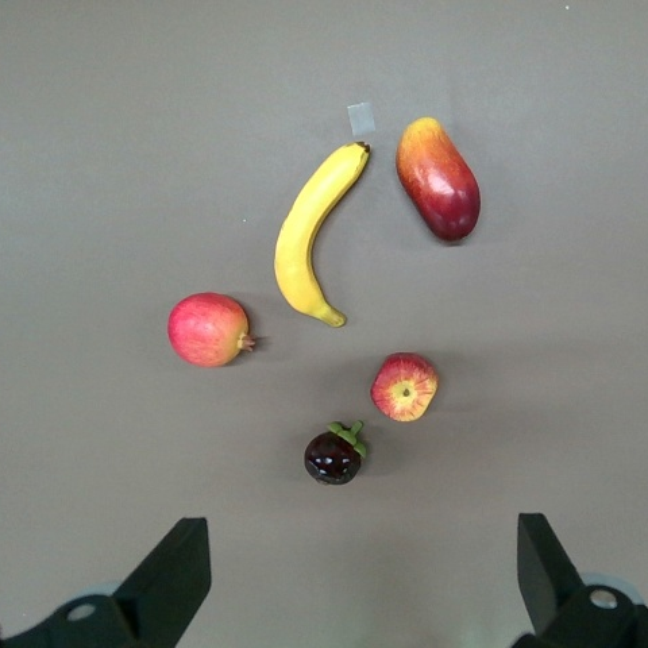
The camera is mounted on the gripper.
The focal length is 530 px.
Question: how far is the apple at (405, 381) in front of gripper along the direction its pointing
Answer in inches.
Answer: 14.2

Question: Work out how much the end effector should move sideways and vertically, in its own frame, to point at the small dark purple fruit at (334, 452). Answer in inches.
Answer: 2.4 left, then 4.0 down

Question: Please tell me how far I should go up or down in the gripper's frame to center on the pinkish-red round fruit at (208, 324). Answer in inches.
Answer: 1.4 up

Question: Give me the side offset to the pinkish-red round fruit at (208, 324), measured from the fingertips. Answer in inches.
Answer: 7.1 left

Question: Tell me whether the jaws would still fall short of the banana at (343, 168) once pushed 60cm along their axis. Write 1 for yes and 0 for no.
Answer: 0

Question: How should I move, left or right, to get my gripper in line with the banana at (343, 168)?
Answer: left

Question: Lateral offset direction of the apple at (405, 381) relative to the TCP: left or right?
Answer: right

